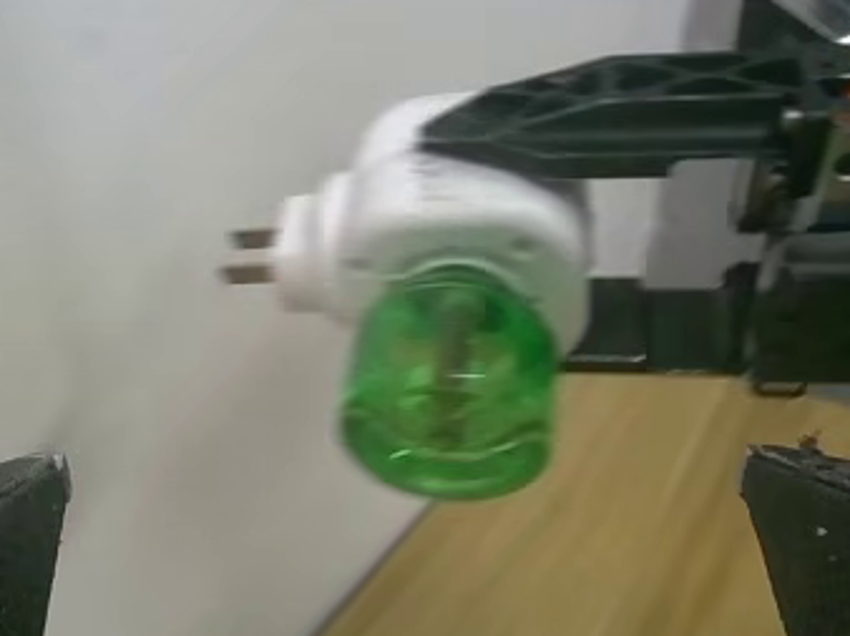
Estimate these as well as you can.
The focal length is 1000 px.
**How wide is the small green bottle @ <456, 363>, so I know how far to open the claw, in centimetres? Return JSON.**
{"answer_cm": 3.7}

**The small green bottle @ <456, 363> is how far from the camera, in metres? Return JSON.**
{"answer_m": 0.179}

